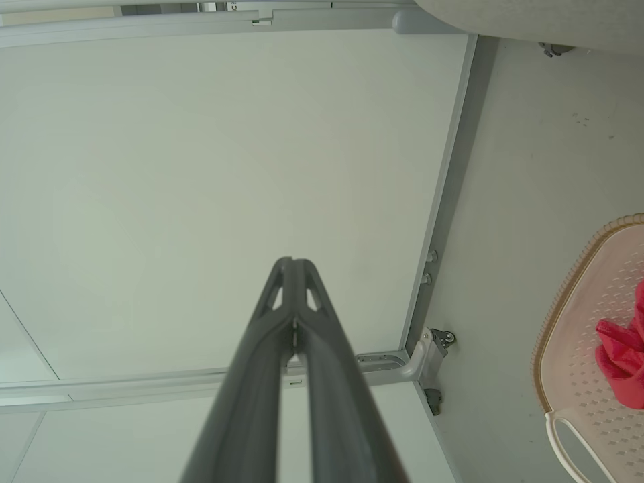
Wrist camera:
Question: distance camera the basket at x=598, y=294
[mm] Number only.
Answer: 429

Question: Would pixel x=604, y=108 be more than 300 mm from the camera in this shot? Answer yes or no.
Answer: Yes

Question: Would you say pixel x=56, y=69 or pixel x=161, y=414 is farther from the camera?
Answer: pixel x=161, y=414

